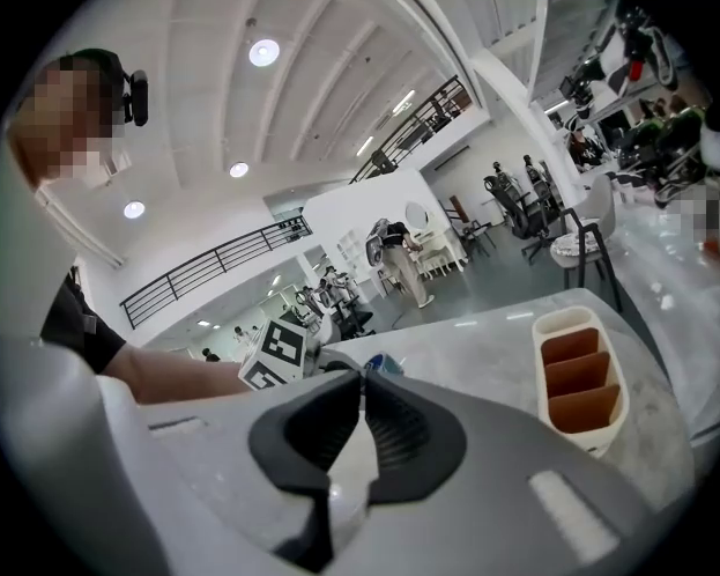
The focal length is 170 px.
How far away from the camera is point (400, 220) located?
353.9 cm

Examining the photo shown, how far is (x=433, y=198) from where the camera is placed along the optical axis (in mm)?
2923

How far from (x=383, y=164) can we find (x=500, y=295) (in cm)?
517.0

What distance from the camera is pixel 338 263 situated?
5.483 meters

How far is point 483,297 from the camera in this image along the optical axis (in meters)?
1.823

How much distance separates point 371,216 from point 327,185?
453.7 centimetres

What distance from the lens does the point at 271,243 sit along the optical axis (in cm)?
512.8

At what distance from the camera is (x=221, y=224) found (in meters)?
4.404

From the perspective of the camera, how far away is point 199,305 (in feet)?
12.040

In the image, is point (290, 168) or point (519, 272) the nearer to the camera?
point (519, 272)

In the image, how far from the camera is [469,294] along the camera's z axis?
2.076m

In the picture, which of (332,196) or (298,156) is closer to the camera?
(332,196)

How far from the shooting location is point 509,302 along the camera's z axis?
4.725 feet

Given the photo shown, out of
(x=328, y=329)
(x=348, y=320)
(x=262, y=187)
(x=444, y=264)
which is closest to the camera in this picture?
(x=328, y=329)

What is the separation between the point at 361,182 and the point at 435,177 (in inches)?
103.62

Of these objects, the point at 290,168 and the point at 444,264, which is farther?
the point at 290,168

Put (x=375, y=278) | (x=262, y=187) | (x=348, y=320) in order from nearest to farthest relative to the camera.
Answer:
(x=348, y=320)
(x=375, y=278)
(x=262, y=187)

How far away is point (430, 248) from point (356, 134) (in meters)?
6.795

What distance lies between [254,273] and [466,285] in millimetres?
5183

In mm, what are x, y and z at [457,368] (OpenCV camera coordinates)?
(220, 184, 347)

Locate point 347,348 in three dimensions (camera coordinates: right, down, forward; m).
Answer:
(-0.063, 0.300, 0.836)

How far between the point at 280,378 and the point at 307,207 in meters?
6.076

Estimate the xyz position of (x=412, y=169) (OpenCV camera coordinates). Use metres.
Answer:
(0.999, -2.283, 2.893)
